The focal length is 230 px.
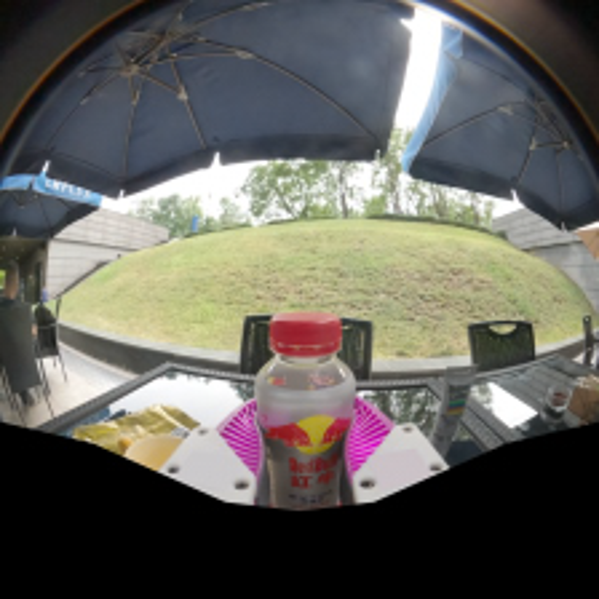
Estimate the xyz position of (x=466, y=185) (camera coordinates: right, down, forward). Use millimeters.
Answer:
(1357, -922, 1357)

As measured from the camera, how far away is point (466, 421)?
0.31 metres

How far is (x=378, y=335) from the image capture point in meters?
2.69

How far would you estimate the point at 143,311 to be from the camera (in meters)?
3.21

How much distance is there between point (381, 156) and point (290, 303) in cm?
223.1

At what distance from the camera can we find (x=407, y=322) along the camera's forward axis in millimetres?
2786

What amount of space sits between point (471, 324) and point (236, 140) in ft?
6.26

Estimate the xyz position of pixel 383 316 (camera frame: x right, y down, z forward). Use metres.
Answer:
(1.083, 0.231, 2.895)

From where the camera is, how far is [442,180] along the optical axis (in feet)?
4.55

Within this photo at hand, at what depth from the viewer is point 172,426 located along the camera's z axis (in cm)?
31.6

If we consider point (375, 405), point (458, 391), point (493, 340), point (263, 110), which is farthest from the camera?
point (263, 110)

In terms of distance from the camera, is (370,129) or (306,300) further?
(306,300)

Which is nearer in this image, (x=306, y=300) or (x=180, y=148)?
(x=180, y=148)

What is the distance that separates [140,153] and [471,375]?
7.885ft

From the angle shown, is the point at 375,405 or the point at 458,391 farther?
the point at 375,405

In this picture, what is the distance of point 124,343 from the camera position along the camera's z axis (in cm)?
209.2

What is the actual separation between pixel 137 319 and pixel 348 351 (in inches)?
141.46

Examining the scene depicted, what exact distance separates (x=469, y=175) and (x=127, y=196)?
320.2cm

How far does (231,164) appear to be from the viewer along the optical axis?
5.034 ft

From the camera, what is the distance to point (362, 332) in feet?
2.73

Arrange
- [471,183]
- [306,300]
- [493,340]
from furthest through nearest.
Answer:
[306,300] → [471,183] → [493,340]

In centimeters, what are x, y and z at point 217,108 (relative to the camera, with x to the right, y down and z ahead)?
(-56.7, -131.7, 111.6)

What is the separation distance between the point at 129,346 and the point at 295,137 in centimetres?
264.9
